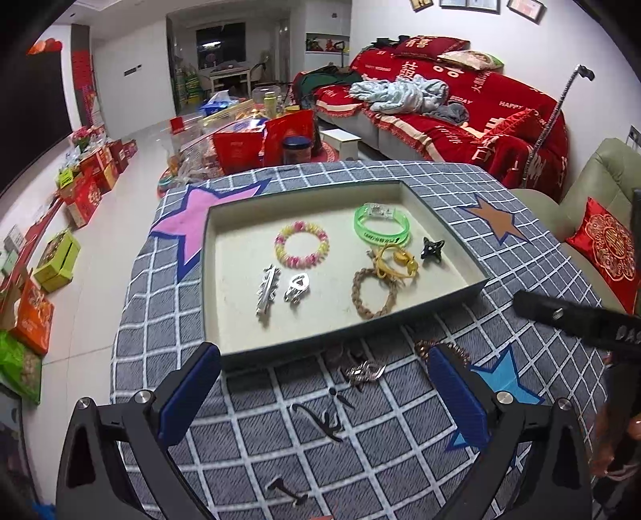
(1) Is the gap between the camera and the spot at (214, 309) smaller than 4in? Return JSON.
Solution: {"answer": false}
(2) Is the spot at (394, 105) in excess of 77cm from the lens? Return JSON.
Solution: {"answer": true}
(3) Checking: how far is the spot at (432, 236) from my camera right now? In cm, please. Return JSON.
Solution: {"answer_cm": 31.5}
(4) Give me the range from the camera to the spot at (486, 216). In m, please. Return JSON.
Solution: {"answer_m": 0.375}
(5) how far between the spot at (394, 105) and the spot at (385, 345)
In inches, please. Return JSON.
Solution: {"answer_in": 59.8}
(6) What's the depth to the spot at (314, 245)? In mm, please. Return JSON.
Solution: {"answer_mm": 293}
